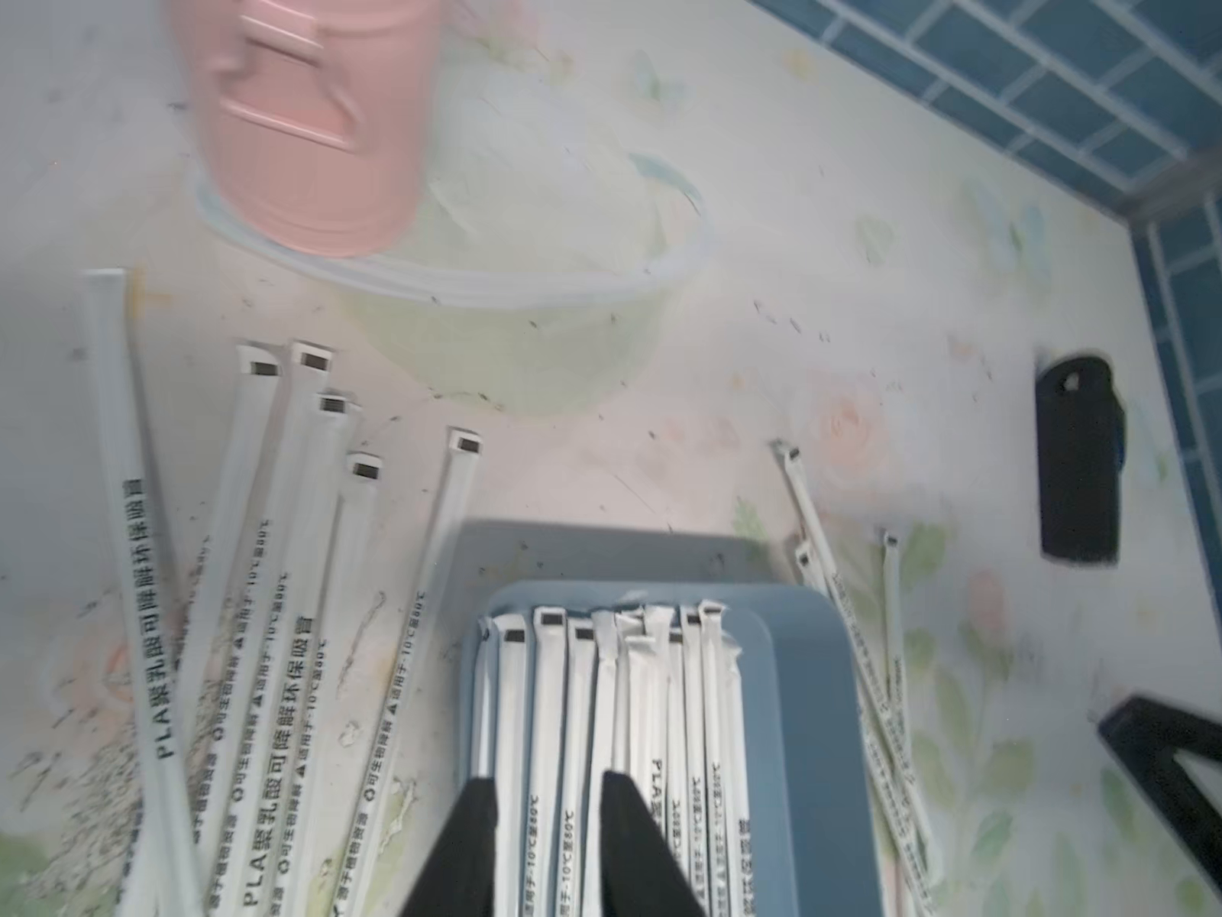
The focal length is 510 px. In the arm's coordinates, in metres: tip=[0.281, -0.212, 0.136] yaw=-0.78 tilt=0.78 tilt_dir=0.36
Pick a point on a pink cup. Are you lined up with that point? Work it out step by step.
Pink cup: pixel (310, 78)
Where the gripper would land, going straight down: (426, 693)
Gap right in the image ≈ -0.058 m
Gap up in the image ≈ 0.179 m
Image right, in the arm's axes = (cos(yaw), sin(yaw)) = (cos(-0.78), sin(-0.78)) = (0.711, -0.703)
Image up, in the arm's axes = (-sin(yaw), cos(yaw)) = (0.703, 0.711)
Move = gap right * image right + gap up * image up = -0.058 * (0.711, -0.703) + 0.179 * (0.703, 0.711) = (0.085, 0.168) m
Target = tip + move = (0.281, -0.212) + (0.085, 0.168) = (0.366, -0.044) m
Distance to move = sqrt(0.085^2 + 0.168^2) = 0.188 m
Lined up (within 0.02 m)? 0.188 >= 0.02, so no
